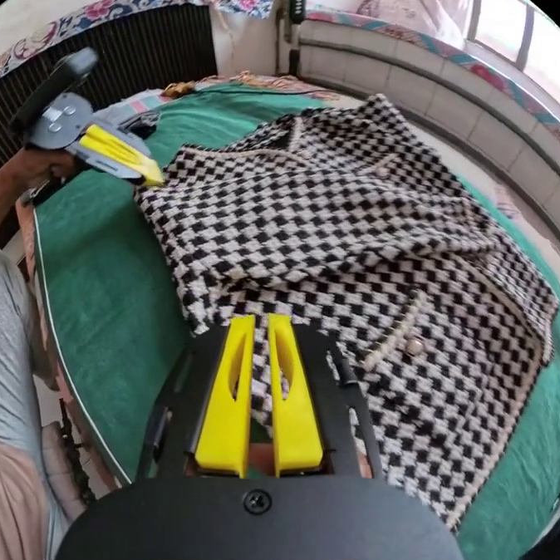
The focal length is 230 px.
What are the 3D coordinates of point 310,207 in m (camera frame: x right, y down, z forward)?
(0.039, -0.095, 0.302)

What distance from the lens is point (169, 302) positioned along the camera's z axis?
0.808ft

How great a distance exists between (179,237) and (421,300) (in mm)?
289

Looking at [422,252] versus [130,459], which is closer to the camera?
[130,459]

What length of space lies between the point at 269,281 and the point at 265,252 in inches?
1.36

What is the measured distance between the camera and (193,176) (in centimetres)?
35.7

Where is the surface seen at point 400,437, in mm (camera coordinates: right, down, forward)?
(125, 148, 180)

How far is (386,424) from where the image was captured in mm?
188

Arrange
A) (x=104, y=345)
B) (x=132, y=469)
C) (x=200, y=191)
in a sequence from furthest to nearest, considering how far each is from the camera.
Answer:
(x=200, y=191) → (x=104, y=345) → (x=132, y=469)

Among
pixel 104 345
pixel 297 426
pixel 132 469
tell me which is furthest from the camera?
pixel 104 345

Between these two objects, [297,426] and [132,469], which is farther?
[132,469]

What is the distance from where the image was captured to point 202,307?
21.5cm

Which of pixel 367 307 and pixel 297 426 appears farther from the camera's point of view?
pixel 367 307

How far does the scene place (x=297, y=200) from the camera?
30.4cm

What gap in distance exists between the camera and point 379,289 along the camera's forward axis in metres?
0.26

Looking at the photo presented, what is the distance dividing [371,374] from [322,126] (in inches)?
18.14

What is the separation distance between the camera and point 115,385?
190 millimetres

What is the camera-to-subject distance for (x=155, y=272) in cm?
26.7

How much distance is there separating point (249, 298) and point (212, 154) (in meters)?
0.27

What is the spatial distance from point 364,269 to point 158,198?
28.0cm

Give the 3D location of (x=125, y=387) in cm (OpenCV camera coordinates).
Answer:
(-16.0, 10.4, 19.1)

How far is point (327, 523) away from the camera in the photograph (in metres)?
0.03

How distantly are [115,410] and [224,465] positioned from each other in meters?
0.21
